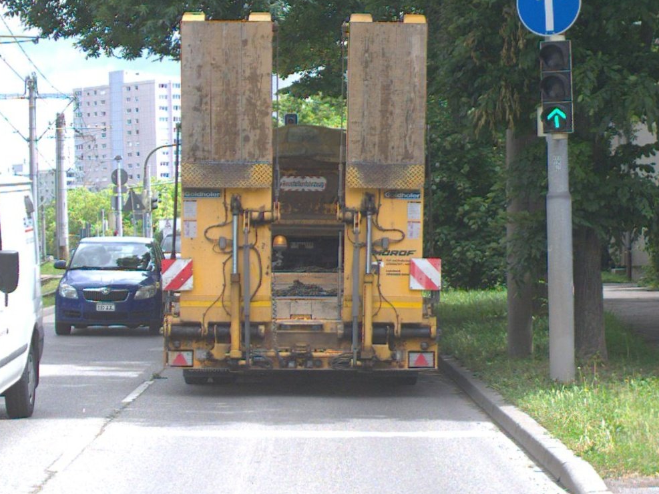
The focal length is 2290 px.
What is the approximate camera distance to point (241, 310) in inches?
804

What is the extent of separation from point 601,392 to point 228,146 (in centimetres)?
420

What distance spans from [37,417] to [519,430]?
4.02m

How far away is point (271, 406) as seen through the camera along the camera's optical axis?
19.9m

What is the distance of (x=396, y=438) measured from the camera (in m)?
17.2

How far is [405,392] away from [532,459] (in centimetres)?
626

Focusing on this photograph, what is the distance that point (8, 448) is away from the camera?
16.2m

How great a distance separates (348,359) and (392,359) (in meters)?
0.47

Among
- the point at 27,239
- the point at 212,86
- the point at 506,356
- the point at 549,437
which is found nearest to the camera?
the point at 549,437

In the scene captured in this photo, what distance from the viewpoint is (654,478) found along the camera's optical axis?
45.4 ft

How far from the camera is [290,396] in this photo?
21159 millimetres

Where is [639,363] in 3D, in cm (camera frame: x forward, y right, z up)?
(2261, 307, -114)

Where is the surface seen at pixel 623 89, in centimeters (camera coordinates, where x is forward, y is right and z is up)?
(2127, 274, 146)

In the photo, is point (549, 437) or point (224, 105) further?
point (224, 105)

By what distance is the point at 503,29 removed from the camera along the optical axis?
21637 mm

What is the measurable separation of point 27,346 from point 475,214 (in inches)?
1320

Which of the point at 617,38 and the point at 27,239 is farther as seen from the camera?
the point at 617,38

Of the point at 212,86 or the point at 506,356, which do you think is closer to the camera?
the point at 212,86

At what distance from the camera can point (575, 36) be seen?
66.0 ft

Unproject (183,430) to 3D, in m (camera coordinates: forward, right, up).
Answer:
(17.60, -1.13, -1.41)

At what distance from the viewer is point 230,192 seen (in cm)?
2044

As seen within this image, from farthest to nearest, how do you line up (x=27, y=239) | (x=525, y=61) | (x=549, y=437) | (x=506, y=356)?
1. (x=506, y=356)
2. (x=525, y=61)
3. (x=27, y=239)
4. (x=549, y=437)

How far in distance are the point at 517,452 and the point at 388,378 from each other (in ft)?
19.4
